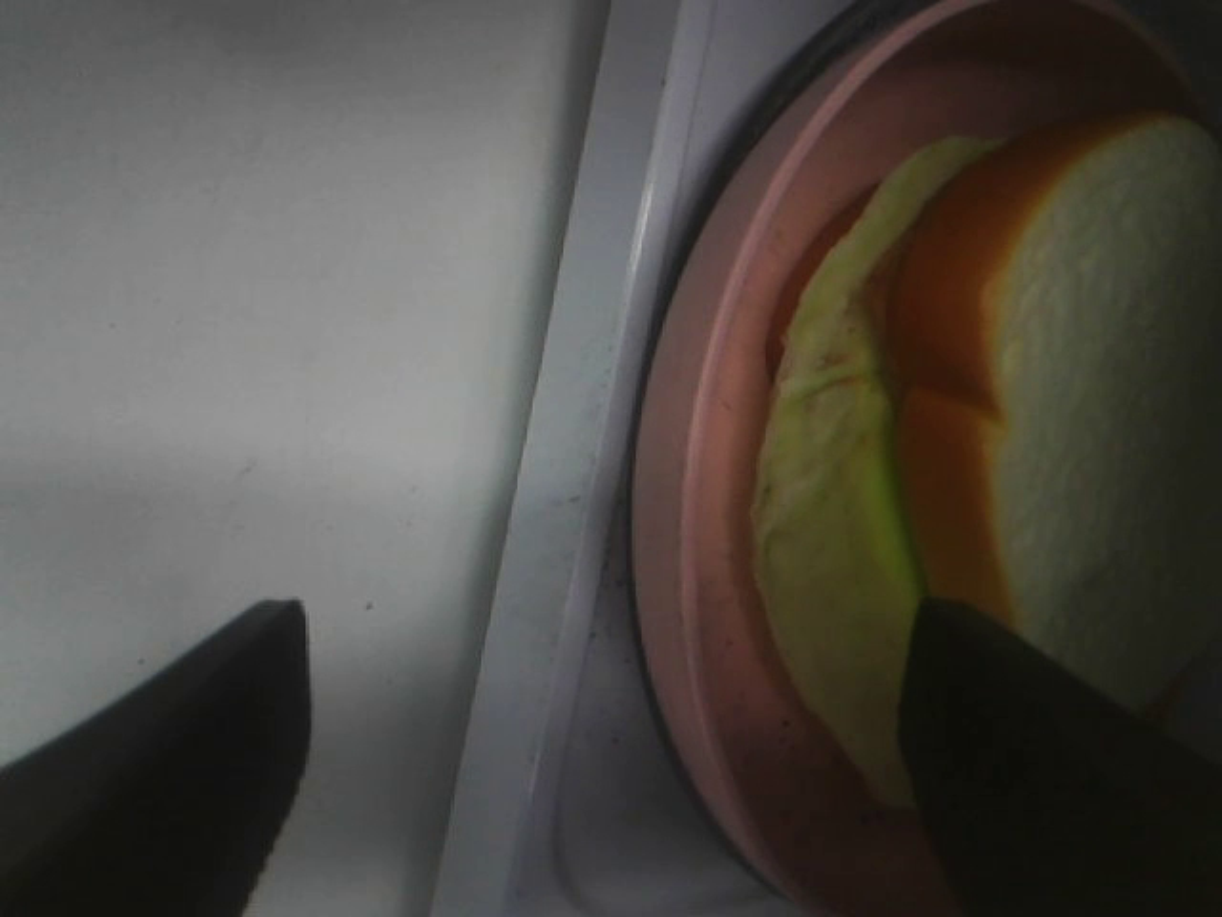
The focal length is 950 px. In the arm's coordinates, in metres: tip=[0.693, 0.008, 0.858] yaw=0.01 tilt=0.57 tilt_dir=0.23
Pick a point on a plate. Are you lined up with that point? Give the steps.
Plate: at (688, 535)
Where the gripper would land: (324, 452)
Error right in the picture ≈ 0.032 m
Error up in the picture ≈ 0.003 m
Picture right, in the arm's axes = (cos(yaw), sin(yaw)) = (cos(0.01), sin(0.01)) = (1.000, 0.010)
Picture up, in the arm's axes = (-sin(yaw), cos(yaw)) = (-0.010, 1.000)
Move = error right · picture right + error up · picture up = 0.032 · (1.000, 0.010) + 0.003 · (-0.010, 1.000) = (0.032, 0.003) m
New position = tip + move = (0.693, 0.008) + (0.032, 0.003) = (0.725, 0.011) m
Distance to move = √(0.032² + 0.003²) = 0.032 m
Lined up (within 0.02 m)? 0.032 ≥ 0.02, so no
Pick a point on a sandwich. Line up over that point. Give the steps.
Sandwich: at (1070, 419)
Where the gripper would land: (324, 452)
Error right in the picture ≈ 0.122 m
Error up in the picture ≈ 0.014 m
Picture right, in the arm's axes = (cos(yaw), sin(yaw)) = (cos(0.01), sin(0.01)) = (1.000, 0.010)
Picture up, in the arm's axes = (-sin(yaw), cos(yaw)) = (-0.010, 1.000)
Move = error right · picture right + error up · picture up = 0.122 · (1.000, 0.010) + 0.014 · (-0.010, 1.000) = (0.122, 0.015) m
New position = tip + move = (0.693, 0.008) + (0.122, 0.015) = (0.815, 0.023) m
Distance to move = √(0.122² + 0.015²) = 0.123 m
Already lined up (within 0.02 m)? 0.123 ≥ 0.02, so no
